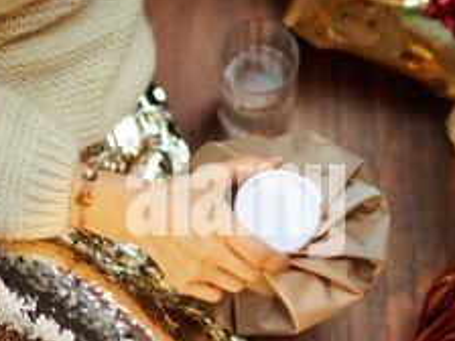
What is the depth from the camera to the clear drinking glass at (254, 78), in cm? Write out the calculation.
Edges: (260, 19), (260, 135)
Real size across the view ~ 15.9 cm
Size in pixels = 135 - 19 = 116 px
Focal length ~ 1030 px
Distance = focal length * real size / size in pixels = 1030 * 15.9 / 116 = 141.2 cm
